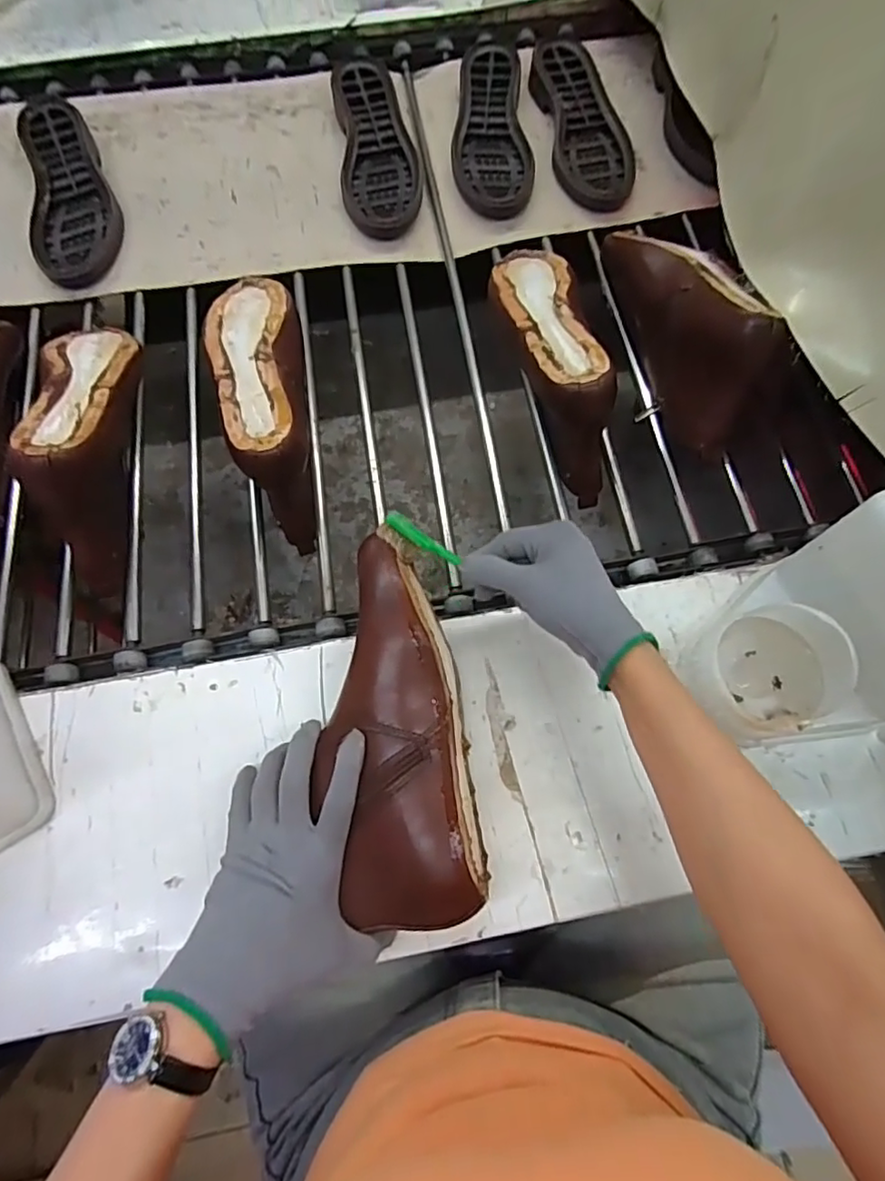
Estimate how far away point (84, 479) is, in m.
0.502
